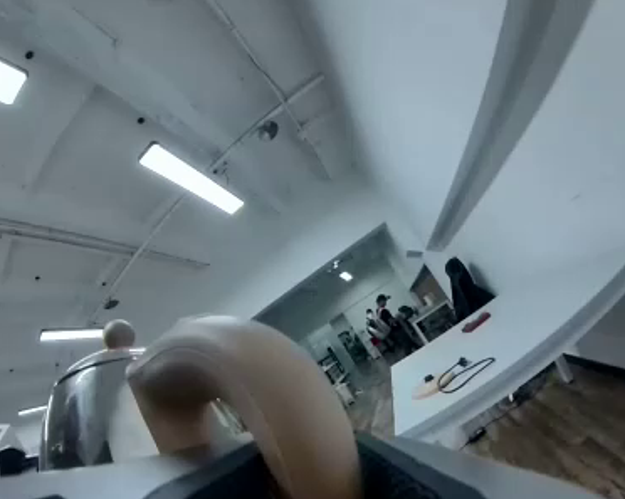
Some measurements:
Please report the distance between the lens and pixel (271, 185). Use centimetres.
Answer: Pixel (271, 185) appears at a camera distance of 338.8 cm.
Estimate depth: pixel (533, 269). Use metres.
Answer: Pixel (533, 269) is at a depth of 1.248 m.
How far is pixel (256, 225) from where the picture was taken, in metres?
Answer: The z-distance from the camera to pixel (256, 225) is 3.951 m.
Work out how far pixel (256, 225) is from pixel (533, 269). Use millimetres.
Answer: From pixel (256, 225) to pixel (533, 269) it is 3515 mm.
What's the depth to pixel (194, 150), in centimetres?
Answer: Pixel (194, 150) lies at roughly 243.6 cm from the camera.
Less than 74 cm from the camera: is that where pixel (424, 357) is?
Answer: No.
